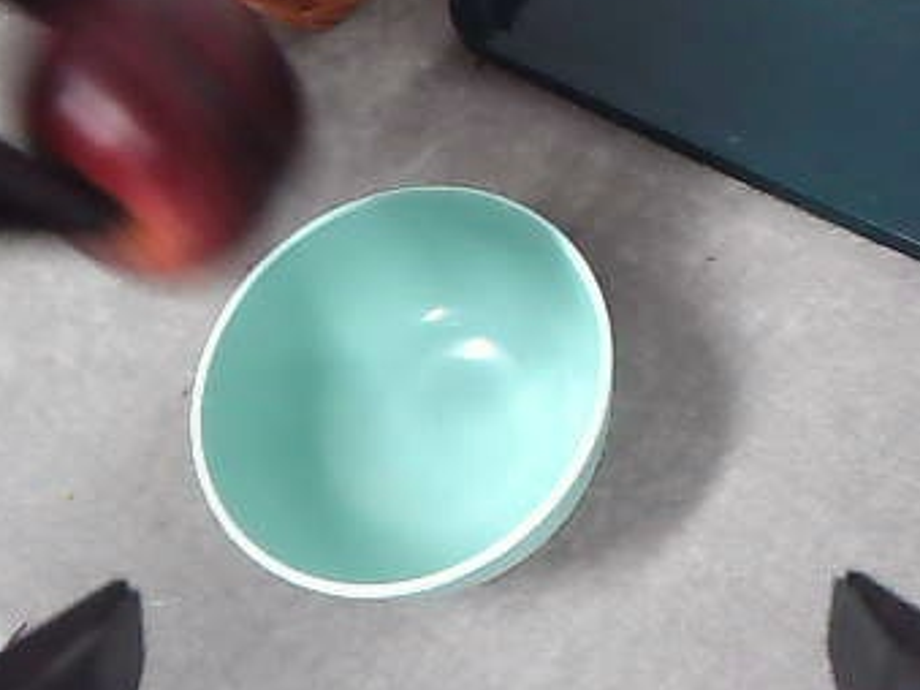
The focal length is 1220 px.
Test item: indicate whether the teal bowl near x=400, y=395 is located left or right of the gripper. left
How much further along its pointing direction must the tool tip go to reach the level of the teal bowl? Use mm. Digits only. 249
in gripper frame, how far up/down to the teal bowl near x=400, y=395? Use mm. down: 90
